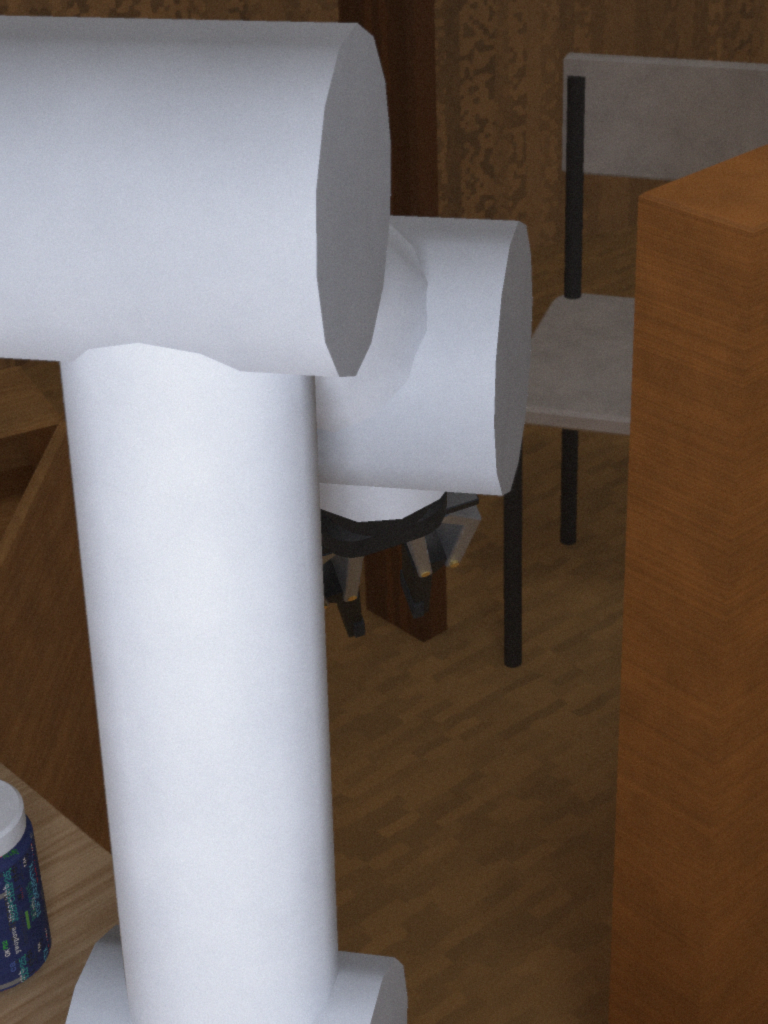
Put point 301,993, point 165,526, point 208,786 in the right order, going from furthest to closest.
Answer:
point 301,993, point 208,786, point 165,526

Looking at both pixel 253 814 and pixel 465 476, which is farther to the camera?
pixel 465 476

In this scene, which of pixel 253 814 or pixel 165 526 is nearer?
pixel 165 526

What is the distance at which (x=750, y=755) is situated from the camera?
1.833 m

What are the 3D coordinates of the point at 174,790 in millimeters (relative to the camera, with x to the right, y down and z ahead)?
(-70, 93, 615)

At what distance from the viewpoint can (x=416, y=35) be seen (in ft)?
8.086

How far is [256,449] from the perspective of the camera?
1.861 ft

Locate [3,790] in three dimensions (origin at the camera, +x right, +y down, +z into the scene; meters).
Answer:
(-0.201, 0.147, 0.975)

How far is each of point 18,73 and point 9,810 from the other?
52.3 cm

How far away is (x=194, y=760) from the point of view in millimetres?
610

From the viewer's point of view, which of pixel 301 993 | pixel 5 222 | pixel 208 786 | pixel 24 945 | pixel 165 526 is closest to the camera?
pixel 5 222

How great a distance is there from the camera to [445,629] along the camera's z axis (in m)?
2.967

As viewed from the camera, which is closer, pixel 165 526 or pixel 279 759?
pixel 165 526

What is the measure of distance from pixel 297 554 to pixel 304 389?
0.055 m

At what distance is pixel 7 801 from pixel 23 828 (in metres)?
0.017

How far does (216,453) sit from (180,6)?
329.8 cm

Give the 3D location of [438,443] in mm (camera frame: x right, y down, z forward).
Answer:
(20, -25, 673)

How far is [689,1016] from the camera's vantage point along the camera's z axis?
197.3 cm

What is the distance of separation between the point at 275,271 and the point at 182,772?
0.186 metres

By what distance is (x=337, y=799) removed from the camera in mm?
2615

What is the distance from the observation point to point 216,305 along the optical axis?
52.5cm

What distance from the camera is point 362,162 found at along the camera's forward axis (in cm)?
55.9

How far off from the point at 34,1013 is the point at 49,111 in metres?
0.599
